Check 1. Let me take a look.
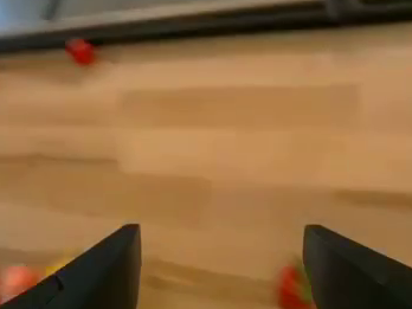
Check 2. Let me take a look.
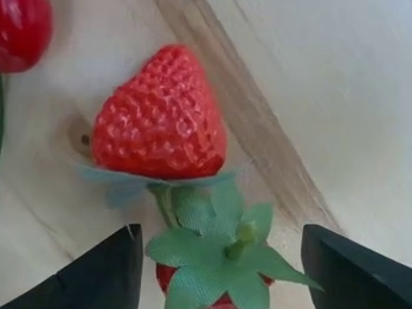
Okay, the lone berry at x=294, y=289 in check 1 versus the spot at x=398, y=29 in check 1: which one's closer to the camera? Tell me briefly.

The lone berry at x=294, y=289 in check 1 is the nearer one.

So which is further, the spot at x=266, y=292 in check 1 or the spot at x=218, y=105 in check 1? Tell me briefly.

Looks like the spot at x=218, y=105 in check 1.

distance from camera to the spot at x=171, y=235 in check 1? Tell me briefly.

Its depth is about 32.3 centimeters.

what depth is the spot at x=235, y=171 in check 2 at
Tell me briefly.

Somewhere near 11.6 centimeters.

